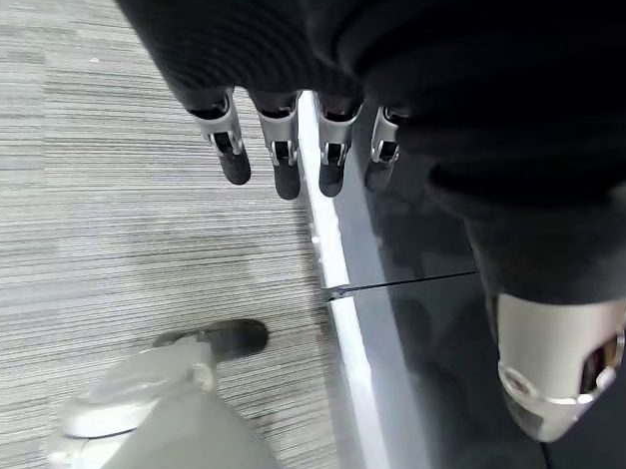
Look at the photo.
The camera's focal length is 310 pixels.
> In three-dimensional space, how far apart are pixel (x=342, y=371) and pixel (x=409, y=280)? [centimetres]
18.2
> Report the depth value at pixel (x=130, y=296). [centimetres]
51.3
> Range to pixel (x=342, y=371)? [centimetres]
44.6
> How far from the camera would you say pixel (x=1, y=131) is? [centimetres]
52.9
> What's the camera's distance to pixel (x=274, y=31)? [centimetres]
6.3
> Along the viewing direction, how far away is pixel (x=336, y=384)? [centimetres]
55.6
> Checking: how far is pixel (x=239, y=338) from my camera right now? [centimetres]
52.5
